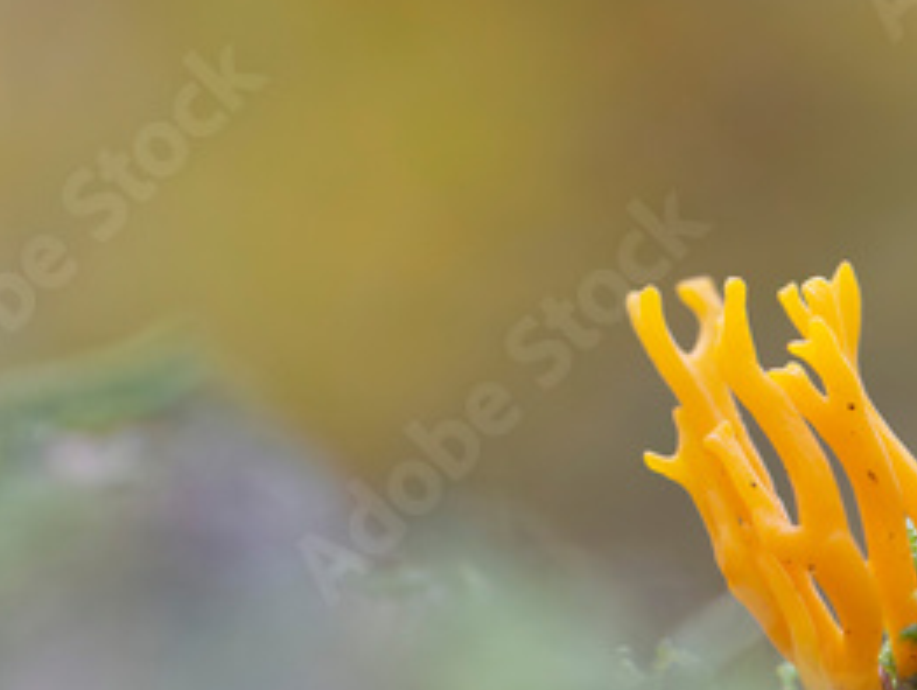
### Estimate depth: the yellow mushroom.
23.4 centimetres

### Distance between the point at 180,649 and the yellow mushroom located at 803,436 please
9.6 centimetres

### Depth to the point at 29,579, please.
16.0 centimetres

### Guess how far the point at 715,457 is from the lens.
22.6 centimetres

